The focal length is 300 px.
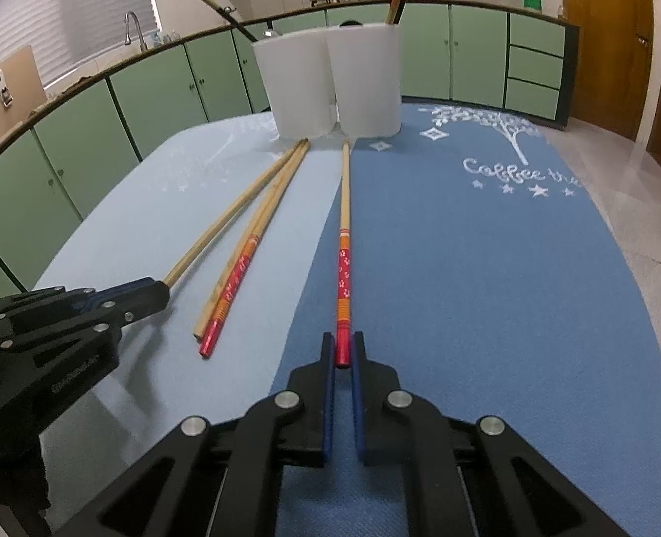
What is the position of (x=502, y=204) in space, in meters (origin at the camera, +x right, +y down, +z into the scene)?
(0.128, -0.048, 0.193)

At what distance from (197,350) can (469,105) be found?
2.12m

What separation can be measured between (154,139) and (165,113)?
152 mm

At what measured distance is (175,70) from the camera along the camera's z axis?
1.19 metres

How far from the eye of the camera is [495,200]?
0.650 feet

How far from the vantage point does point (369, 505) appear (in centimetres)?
8.9

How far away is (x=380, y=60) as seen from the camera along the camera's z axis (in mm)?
226

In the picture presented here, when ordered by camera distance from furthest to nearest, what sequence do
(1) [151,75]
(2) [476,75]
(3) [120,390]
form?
(2) [476,75] > (1) [151,75] > (3) [120,390]

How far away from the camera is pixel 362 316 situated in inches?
5.93

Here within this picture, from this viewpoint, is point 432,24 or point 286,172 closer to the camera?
point 286,172

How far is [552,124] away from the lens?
1.40 m

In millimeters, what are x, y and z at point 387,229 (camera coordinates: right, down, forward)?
(37, -26, 193)

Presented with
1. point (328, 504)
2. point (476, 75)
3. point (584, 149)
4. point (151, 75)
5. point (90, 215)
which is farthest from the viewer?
point (476, 75)

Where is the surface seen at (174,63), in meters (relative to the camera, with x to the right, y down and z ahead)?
(-0.849, -1.097, 1.159)

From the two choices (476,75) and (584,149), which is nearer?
(584,149)

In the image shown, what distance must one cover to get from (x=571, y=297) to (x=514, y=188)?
0.11m

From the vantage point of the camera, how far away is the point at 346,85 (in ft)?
0.84

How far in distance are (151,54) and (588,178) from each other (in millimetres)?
2309

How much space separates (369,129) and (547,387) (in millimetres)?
282

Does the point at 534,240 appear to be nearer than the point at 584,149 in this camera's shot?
Yes

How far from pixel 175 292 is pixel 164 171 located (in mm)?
239

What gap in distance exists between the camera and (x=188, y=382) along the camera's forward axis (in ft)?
0.45

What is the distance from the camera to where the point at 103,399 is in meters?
0.13
